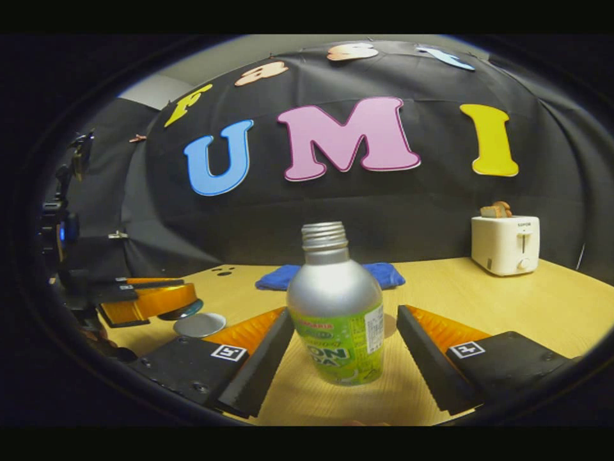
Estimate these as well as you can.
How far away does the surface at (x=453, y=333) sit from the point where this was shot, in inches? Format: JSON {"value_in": 3.1}
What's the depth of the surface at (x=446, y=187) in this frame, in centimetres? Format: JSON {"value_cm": 44.8}
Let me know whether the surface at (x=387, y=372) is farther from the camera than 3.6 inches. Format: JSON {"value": true}
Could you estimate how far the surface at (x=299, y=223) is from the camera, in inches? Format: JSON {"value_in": 23.8}
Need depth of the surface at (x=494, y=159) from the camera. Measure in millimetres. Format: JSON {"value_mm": 371}
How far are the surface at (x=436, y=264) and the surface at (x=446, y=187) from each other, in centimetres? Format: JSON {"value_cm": 23.4}
